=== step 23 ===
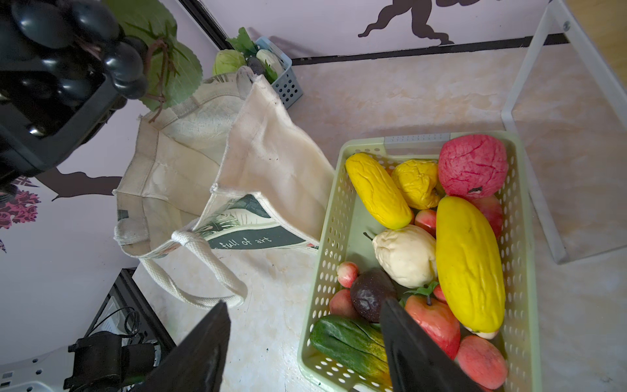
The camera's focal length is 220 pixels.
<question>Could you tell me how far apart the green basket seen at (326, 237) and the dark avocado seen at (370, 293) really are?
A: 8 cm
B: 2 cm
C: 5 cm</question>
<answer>A</answer>
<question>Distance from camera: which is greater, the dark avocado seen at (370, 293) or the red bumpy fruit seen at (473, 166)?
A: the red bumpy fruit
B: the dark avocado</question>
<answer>B</answer>
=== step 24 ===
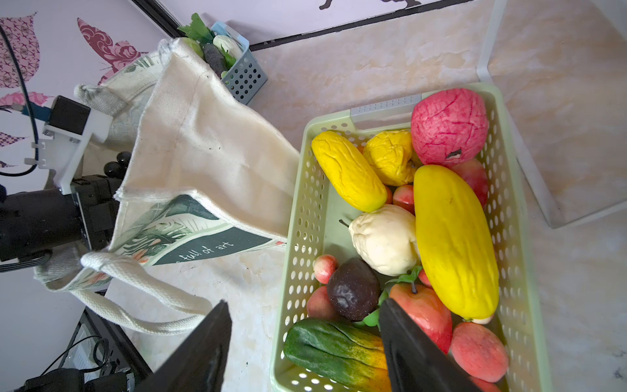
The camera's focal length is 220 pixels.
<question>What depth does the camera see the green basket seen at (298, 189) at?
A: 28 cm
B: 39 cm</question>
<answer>A</answer>
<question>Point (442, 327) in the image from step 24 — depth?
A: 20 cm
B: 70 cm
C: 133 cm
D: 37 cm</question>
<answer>A</answer>
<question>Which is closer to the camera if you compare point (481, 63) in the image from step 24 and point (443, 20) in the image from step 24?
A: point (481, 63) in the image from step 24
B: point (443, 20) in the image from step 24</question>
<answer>A</answer>
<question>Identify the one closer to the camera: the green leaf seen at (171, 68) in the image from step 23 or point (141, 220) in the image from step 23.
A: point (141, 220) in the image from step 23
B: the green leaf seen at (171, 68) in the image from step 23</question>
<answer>B</answer>
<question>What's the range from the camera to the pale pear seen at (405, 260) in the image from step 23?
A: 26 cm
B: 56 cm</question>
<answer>A</answer>
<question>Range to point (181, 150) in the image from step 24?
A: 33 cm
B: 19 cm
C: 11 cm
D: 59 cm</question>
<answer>B</answer>
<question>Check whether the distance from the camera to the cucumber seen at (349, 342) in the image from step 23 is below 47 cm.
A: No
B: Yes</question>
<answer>B</answer>
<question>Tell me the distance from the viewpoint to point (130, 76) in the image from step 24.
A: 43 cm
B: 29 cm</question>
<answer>B</answer>
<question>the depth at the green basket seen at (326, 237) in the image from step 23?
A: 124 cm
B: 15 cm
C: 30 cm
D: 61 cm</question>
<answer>C</answer>
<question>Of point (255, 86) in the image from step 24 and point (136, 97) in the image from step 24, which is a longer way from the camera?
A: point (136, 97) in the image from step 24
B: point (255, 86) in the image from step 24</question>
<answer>B</answer>
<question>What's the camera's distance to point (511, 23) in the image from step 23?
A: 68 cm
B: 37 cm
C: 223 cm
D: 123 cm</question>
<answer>B</answer>
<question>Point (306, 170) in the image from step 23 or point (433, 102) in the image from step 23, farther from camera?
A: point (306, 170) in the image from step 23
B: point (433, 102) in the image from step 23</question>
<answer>B</answer>
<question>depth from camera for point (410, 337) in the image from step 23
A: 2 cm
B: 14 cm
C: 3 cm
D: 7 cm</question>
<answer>D</answer>
